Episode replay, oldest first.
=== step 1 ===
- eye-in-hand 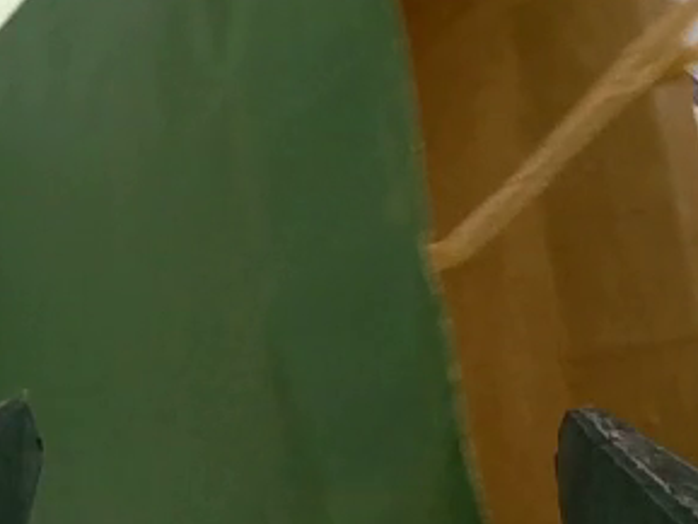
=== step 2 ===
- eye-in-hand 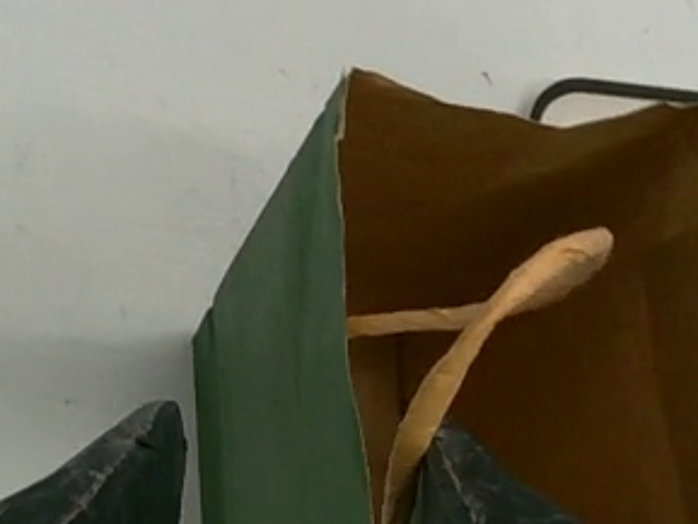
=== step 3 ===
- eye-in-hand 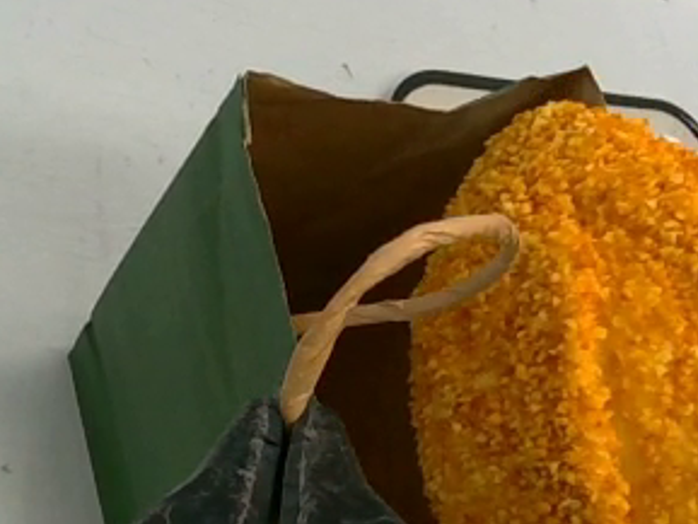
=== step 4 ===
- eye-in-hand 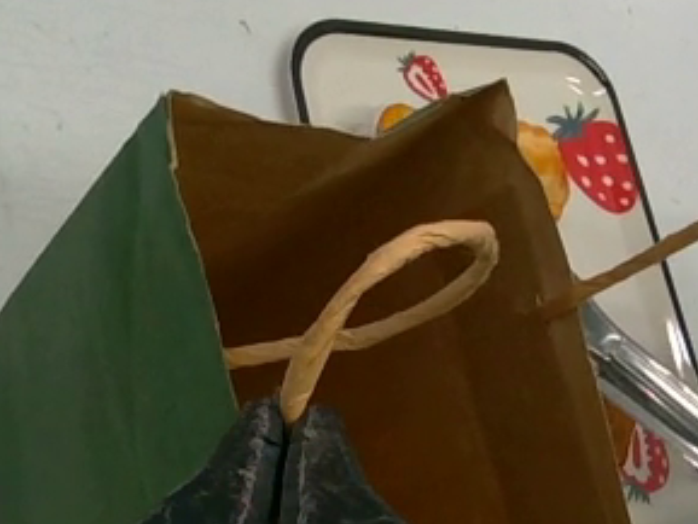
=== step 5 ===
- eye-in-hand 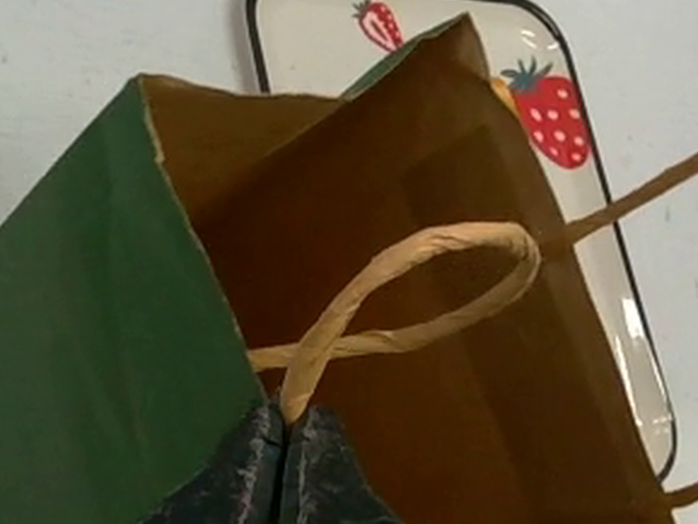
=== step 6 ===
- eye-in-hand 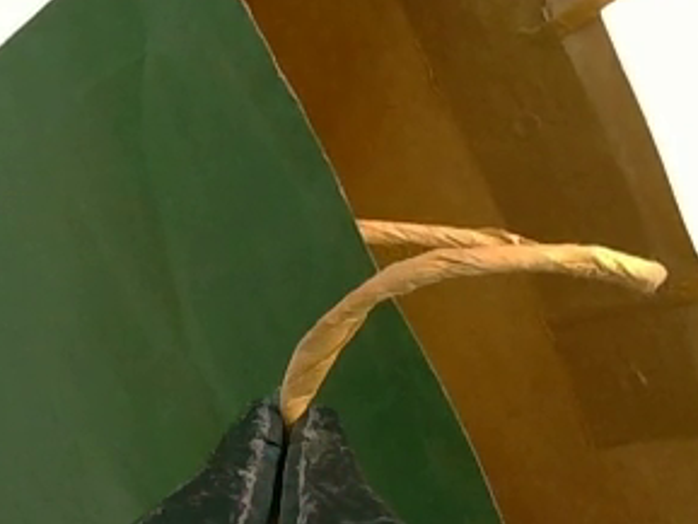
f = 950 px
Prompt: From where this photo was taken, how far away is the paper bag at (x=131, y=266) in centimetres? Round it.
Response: 20

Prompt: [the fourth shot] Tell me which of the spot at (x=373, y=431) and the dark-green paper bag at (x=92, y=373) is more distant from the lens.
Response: spot at (x=373, y=431)

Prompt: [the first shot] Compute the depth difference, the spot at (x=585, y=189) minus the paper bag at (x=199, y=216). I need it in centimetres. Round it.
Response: 5

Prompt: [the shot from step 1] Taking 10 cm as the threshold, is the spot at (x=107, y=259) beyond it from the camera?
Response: yes

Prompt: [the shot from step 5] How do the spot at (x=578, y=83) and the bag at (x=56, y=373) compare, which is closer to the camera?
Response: bag at (x=56, y=373)

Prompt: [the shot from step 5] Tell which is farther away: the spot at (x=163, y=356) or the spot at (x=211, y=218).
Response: spot at (x=211, y=218)

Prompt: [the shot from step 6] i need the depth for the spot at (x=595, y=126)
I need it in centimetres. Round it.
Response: 24

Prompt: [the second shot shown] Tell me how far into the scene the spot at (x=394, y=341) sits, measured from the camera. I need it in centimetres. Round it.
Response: 49

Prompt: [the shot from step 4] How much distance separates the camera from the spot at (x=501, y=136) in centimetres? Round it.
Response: 27

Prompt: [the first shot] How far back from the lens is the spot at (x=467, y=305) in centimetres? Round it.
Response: 31

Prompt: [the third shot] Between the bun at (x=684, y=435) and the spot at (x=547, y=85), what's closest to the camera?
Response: bun at (x=684, y=435)

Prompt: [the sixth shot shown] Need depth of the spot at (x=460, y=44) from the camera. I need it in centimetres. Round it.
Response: 25

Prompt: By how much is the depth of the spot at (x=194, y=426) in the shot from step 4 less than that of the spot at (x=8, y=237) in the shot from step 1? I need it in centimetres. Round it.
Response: 11

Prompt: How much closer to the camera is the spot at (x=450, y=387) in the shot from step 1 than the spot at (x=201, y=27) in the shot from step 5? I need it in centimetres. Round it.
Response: 39

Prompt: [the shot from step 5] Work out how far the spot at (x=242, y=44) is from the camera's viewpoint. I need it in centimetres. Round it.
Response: 56

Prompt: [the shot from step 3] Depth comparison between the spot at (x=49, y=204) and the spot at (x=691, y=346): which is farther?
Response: spot at (x=49, y=204)

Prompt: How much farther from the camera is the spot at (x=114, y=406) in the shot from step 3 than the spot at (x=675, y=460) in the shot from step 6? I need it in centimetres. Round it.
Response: 14

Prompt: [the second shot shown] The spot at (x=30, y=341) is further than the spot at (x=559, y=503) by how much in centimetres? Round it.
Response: 11

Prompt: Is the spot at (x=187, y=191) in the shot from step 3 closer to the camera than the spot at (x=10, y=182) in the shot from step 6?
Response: no

